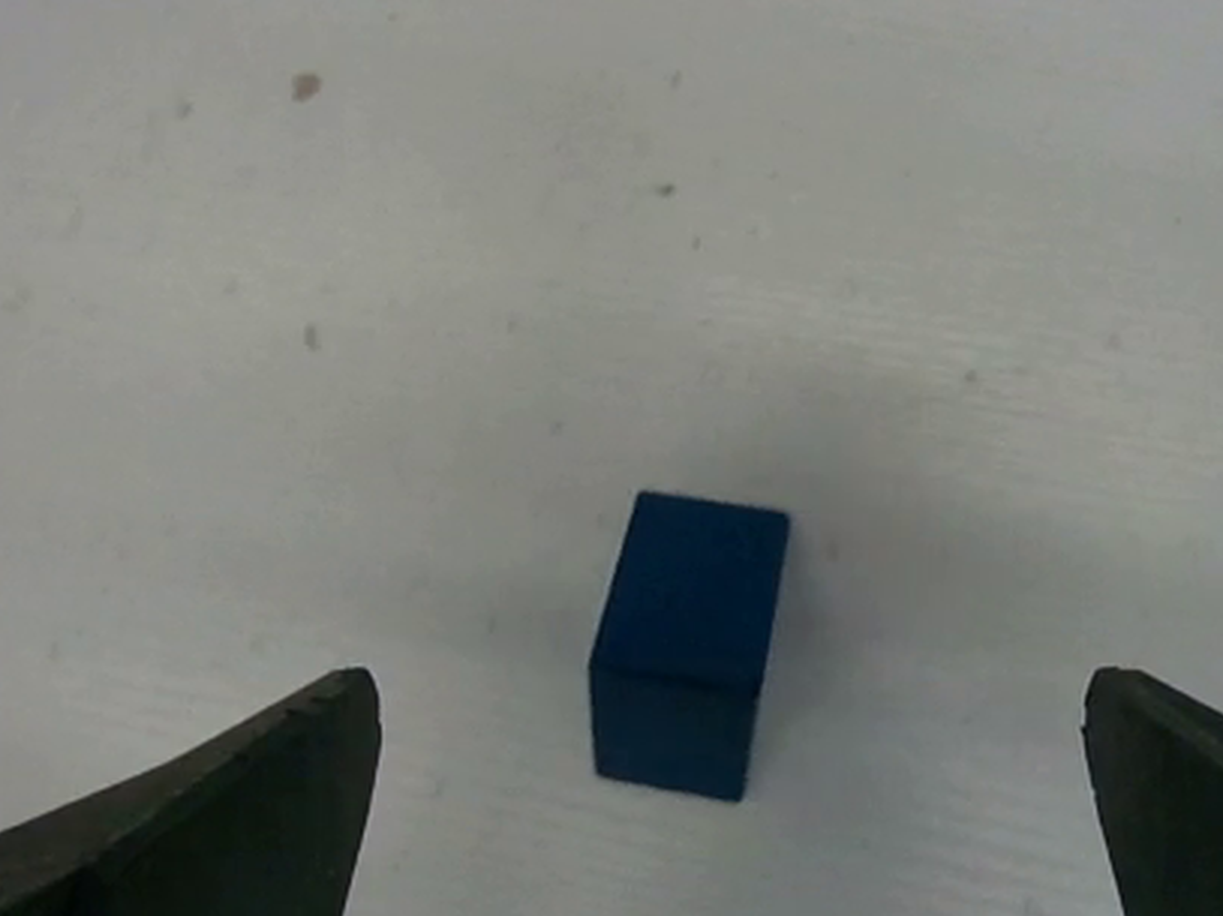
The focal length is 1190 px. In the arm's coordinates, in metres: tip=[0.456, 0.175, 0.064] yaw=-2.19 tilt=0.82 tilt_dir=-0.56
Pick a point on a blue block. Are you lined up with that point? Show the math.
Blue block: pixel (680, 650)
Spot straight below the gripper: (761, 619)
Offset right in the image ~ -0.014 m
Offset up in the image ~ -0.005 m
Image right, in the arm's axes = (cos(yaw), sin(yaw)) = (cos(-2.19), sin(-2.19)) = (-0.580, -0.814)
Image up, in the arm's axes = (-sin(yaw), cos(yaw)) = (0.814, -0.580)
Move = offset right * image right + offset up * image up = -0.014 * (-0.580, -0.814) + (-0.005) * (0.814, -0.580) = (0.004, 0.014) m
New position = tip + move = (0.456, 0.175) + (0.004, 0.014) = (0.460, 0.189) m
Distance to move = sqrt(0.004**2 + 0.014**2) = 0.015 m
Lined up (within 0.02 m)? 0.015 < 0.02, so yes
